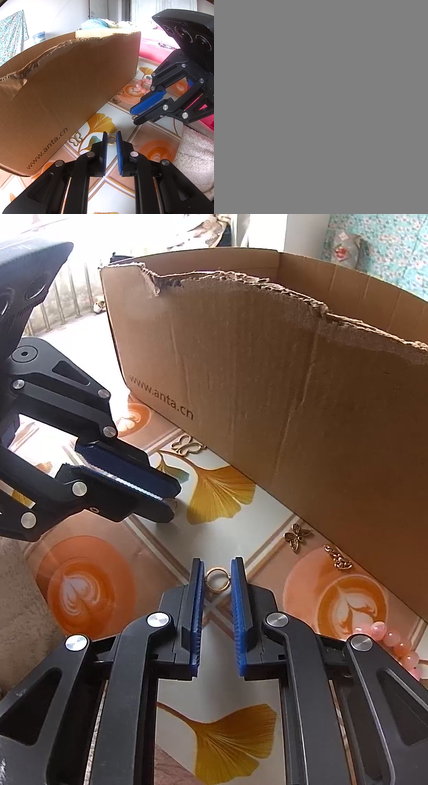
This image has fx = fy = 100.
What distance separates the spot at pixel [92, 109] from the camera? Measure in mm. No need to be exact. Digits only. 146
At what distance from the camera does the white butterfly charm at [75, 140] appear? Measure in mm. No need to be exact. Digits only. 126
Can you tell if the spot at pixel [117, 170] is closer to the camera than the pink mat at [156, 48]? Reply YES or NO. YES
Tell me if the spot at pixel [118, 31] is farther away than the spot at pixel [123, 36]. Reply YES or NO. YES
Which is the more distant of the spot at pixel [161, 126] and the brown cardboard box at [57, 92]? spot at pixel [161, 126]
